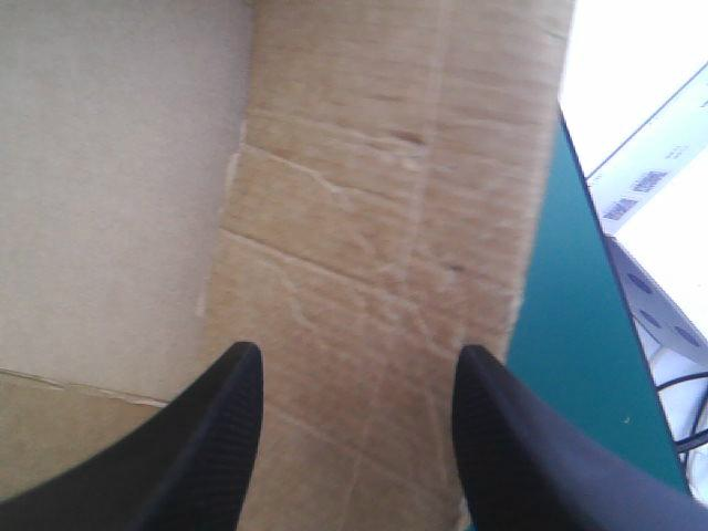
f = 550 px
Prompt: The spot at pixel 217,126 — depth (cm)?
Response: ~22.5 cm

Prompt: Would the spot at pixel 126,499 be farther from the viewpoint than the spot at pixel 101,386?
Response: no

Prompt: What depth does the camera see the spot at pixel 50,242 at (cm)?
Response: ~23.0 cm

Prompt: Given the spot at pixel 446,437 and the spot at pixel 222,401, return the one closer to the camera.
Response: the spot at pixel 222,401

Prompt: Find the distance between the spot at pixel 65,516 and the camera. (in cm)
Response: ~5.9 cm

